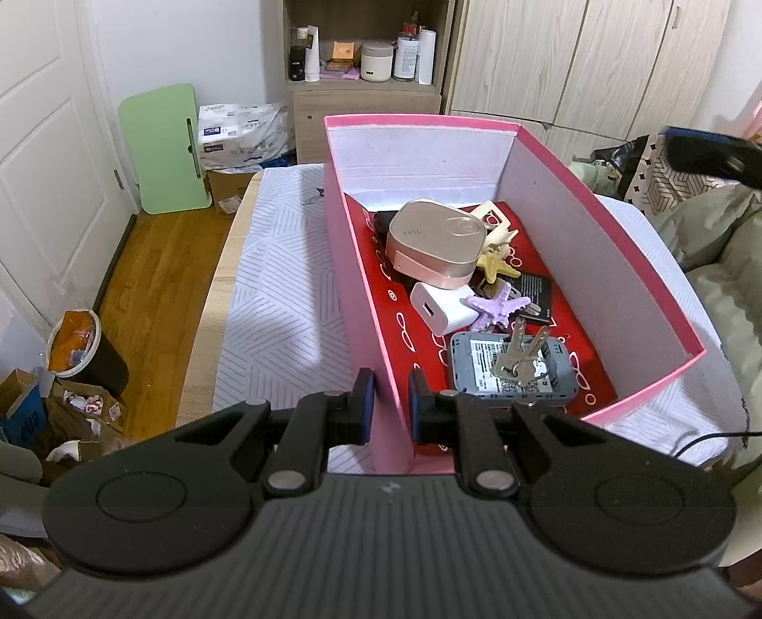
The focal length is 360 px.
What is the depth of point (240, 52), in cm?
101.0
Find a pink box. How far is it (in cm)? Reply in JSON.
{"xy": [387, 160], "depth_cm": 33.3}
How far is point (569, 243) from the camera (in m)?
0.288
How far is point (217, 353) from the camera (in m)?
0.252
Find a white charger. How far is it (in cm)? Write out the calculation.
Pixel: (446, 312)
Endpoints: (418, 313), (474, 293)
Span in pixels = √((474 − 418)² + (313 − 293)²) = 59 px
Actual span ≈ 4.4 cm
Depth = focal length × actual span ÷ span in pixels = 360 × 4.4 ÷ 59 = 26.8 cm
